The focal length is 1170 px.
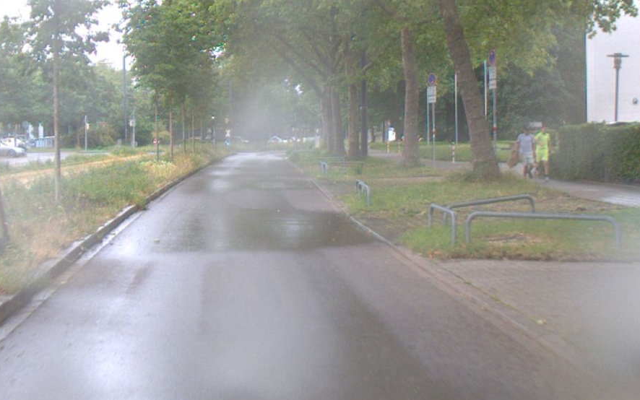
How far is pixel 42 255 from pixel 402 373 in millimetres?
6279

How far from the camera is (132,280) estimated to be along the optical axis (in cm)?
1235

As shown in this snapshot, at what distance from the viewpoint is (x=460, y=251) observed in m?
14.7

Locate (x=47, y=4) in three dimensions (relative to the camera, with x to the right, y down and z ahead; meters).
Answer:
(-4.59, -3.13, 19.26)

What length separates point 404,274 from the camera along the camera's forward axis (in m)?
13.2

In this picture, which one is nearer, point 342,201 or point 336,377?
point 336,377

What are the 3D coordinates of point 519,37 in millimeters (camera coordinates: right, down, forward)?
(5604, -4374, 33140)

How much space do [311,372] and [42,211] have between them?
10101mm

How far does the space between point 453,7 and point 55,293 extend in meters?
24.5

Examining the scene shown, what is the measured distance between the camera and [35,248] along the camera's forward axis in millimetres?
12383

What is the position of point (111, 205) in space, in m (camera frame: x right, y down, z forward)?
(-3.86, 0.10, 21.44)

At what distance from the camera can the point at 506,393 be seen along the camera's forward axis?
285 inches

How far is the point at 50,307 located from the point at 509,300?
4.17 m

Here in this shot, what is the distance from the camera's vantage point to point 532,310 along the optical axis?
10.3m

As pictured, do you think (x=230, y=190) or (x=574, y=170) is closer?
(x=230, y=190)

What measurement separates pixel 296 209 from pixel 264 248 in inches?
362

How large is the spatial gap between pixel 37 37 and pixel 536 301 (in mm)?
12421

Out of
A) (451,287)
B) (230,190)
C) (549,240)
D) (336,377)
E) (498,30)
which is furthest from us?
(498,30)

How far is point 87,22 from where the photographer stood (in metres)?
19.2

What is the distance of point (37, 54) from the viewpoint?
20.1 meters

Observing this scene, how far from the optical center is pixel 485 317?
9952mm

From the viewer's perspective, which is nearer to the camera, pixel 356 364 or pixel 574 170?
pixel 356 364

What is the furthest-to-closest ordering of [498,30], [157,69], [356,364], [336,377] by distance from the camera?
[157,69]
[498,30]
[356,364]
[336,377]
